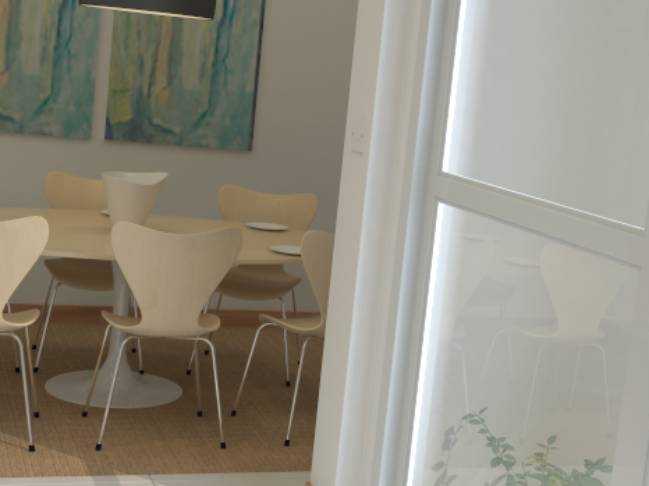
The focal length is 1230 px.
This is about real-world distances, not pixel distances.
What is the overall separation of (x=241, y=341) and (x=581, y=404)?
4064 millimetres

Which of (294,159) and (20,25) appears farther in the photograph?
(294,159)

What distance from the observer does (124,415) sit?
532 cm

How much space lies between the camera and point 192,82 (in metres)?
6.89

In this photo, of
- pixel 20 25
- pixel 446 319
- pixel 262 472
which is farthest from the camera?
pixel 20 25

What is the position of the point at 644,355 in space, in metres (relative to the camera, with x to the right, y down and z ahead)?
(0.70, 0.25, 2.68)

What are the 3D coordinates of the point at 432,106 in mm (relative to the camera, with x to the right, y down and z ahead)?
(338, -427, 3841)

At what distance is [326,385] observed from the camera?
4265 millimetres

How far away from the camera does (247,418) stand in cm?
544

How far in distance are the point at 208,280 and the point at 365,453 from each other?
110cm

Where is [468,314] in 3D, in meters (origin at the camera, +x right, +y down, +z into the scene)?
(0.42, 0.21, 3.57)

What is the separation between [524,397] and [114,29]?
416 cm

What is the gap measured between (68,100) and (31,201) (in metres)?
0.58

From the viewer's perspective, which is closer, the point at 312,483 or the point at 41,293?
the point at 312,483

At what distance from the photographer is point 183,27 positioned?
6823 mm

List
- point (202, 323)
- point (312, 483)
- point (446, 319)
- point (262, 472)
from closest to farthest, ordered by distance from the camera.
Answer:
1. point (446, 319)
2. point (312, 483)
3. point (262, 472)
4. point (202, 323)

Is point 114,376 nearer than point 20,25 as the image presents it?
Yes

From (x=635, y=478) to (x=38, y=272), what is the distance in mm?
4723

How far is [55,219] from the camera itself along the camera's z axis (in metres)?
5.77

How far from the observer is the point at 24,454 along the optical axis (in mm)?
4716

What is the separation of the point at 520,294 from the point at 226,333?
155 inches

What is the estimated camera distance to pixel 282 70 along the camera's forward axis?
7.06 meters

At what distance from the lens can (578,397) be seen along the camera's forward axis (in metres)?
2.96
